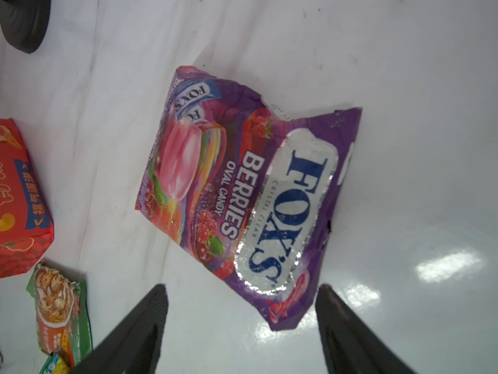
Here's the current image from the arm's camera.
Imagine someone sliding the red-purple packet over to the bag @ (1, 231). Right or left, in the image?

Left

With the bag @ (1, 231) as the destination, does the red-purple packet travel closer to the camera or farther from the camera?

Farther

